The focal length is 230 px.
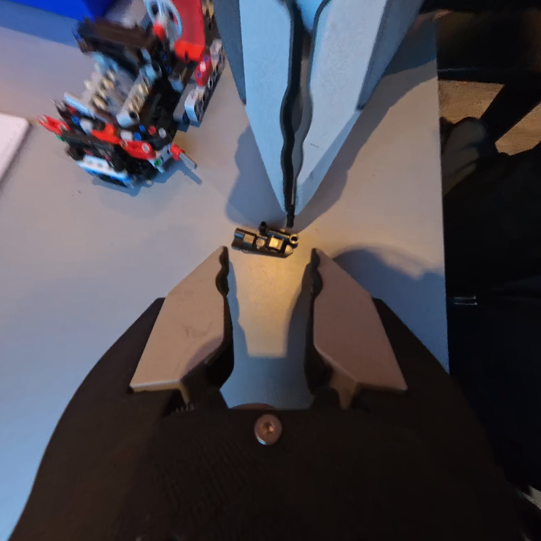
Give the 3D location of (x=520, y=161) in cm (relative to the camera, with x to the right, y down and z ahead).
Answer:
(23.4, -10.2, 21.3)

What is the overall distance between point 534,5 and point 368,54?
30.3 centimetres

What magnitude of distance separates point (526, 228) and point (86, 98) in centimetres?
33.4

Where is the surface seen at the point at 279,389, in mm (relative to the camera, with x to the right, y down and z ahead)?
(6, 81, 155)

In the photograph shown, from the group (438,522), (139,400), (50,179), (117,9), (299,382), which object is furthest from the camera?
(117,9)

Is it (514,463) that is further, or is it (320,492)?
(514,463)

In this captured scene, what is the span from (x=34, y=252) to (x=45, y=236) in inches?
0.57

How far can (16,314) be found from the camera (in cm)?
16.4

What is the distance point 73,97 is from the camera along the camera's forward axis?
0.505 feet

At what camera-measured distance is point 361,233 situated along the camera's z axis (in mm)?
178

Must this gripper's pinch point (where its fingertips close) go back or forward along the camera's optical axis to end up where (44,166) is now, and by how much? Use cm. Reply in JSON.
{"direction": "forward", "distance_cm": 3.6}

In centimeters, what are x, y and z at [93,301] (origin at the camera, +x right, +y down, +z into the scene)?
(-13.0, 2.3, 16.7)

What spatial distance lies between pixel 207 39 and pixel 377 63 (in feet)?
0.60

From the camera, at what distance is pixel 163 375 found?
6.4cm

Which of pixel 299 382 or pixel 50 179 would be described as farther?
pixel 50 179

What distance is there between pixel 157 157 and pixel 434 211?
0.22 meters

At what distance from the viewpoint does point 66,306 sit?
0.17 meters

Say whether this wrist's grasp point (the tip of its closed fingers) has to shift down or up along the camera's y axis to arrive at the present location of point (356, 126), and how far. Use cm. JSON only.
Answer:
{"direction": "up", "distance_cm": 10.9}

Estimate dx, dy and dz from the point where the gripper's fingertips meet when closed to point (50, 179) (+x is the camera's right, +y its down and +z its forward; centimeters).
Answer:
(-18.0, -6.0, 3.3)

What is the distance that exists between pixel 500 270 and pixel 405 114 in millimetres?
151

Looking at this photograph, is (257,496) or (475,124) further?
(475,124)

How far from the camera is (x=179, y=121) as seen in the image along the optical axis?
0.615 feet

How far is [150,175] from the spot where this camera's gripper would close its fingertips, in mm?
118

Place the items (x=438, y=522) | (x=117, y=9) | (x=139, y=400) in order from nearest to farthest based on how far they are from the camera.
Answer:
(x=438, y=522), (x=139, y=400), (x=117, y=9)

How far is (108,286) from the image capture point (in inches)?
6.66

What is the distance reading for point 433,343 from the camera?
16.1 cm

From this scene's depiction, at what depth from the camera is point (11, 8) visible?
0.723 ft
